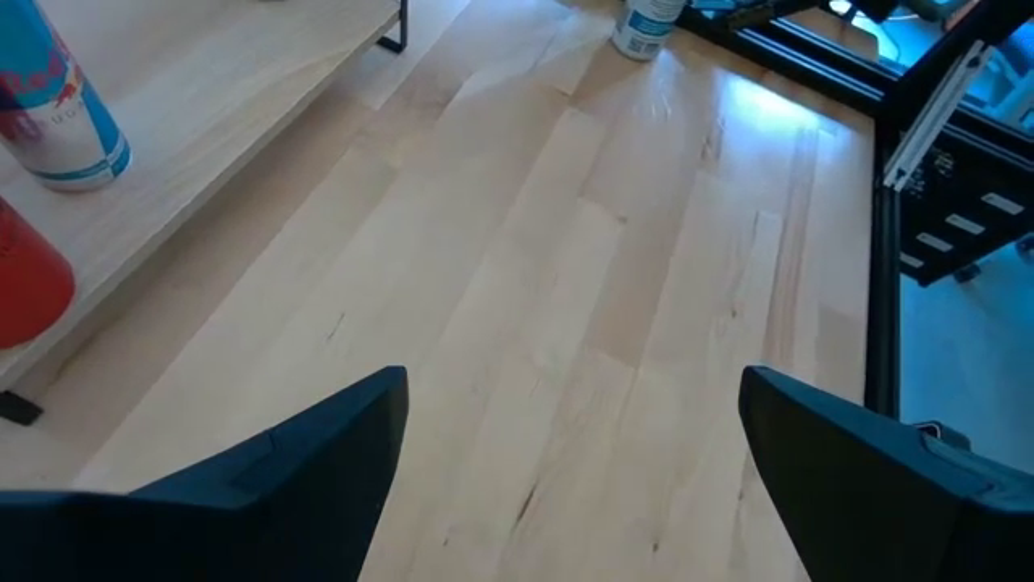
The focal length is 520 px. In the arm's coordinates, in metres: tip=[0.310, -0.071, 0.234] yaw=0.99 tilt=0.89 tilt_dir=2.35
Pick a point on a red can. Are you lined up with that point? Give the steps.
Red can: at (37, 282)
Where the gripper would land if lowered straight down: (442, 521)
Gap right in the picture ~ -0.213 m
Gap up in the picture ~ 0.095 m
Picture right, in the arm's axes = (cos(yaw), sin(yaw)) = (cos(0.99), sin(0.99)) = (0.549, 0.836)
Picture up, in the arm's axes = (-sin(yaw), cos(yaw)) = (-0.836, 0.549)
Move = gap right * picture right + gap up * picture up = -0.213 * (0.549, 0.836) + 0.095 * (-0.836, 0.549) = (-0.196, -0.126) m
Target = tip + move = (0.310, -0.071) + (-0.196, -0.126) = (0.114, -0.197) m
Distance to move = sqrt((-0.196)**2 + (-0.126)**2) = 0.233 m
Lined up (within 0.02 m)? 0.233 >= 0.02, so no
